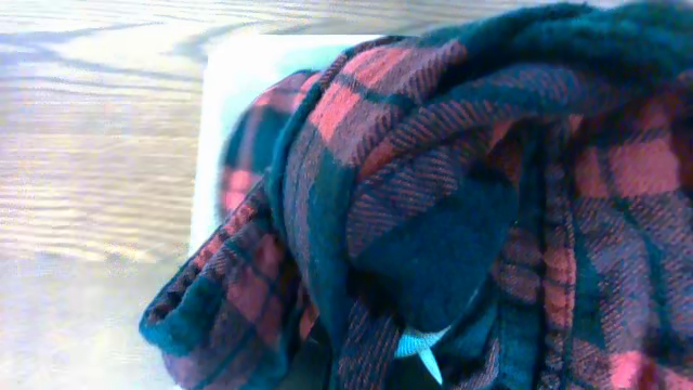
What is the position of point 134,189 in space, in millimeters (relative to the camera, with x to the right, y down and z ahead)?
(-241, -8, 393)

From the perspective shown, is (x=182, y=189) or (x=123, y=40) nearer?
(x=182, y=189)

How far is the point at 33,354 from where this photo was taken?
1.206ft

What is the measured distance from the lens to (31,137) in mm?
409

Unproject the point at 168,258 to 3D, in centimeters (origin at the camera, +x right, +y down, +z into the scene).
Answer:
(-19.5, 6.7, 37.7)

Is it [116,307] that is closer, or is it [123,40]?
[116,307]

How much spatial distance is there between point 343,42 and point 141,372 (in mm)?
377

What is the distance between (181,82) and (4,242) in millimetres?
264

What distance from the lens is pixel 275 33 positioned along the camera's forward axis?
417 mm

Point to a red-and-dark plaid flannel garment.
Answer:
(433, 163)

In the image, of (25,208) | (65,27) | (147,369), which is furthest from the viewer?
(65,27)

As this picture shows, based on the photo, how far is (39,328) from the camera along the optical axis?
37.2cm

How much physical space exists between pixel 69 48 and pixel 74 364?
367 millimetres

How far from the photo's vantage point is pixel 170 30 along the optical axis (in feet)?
1.39

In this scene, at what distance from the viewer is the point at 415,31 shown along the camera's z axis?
1.340 ft

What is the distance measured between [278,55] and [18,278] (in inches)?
15.15

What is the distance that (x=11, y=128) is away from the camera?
41.2cm

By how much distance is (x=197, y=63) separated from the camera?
415 millimetres
